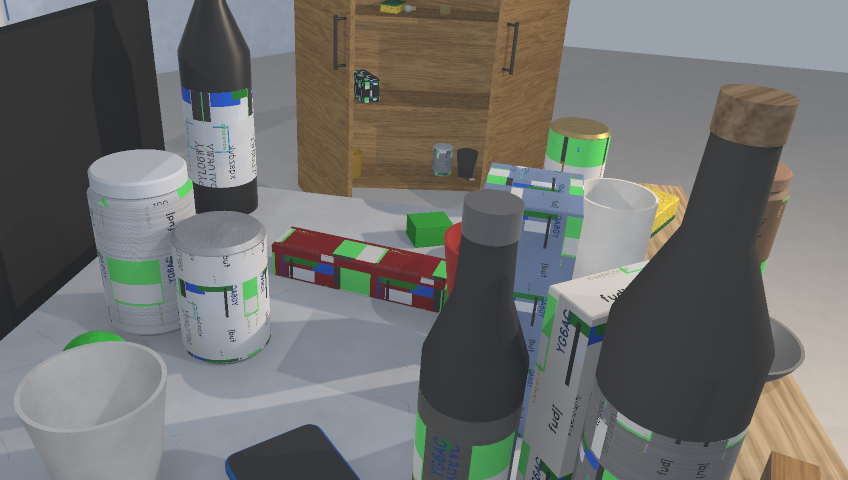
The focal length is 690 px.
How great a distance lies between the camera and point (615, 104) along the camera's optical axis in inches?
145.74

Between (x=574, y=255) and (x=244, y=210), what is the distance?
0.48m

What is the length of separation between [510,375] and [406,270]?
12.05 inches

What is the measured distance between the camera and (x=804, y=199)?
8.869ft

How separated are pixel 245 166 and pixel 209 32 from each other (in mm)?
152

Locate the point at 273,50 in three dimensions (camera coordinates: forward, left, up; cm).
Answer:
(416.1, 90.2, 113.5)

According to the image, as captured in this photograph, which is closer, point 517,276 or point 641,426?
point 641,426

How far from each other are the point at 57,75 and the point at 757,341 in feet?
2.14

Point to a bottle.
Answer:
(475, 353)

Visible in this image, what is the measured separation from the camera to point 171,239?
541 millimetres

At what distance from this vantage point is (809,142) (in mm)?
3338

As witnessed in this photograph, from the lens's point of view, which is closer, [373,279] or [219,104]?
[373,279]

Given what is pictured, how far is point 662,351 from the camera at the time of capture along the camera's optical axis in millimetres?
306

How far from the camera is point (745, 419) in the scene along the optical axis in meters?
0.32

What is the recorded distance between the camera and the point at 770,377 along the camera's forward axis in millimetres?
564

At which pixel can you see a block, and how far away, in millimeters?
[427,228], 769 millimeters

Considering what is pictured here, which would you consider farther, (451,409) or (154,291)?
(154,291)

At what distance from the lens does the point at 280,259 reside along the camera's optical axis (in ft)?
2.28

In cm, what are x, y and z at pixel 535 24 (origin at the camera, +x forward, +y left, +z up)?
(211.2, -33.9, 65.5)
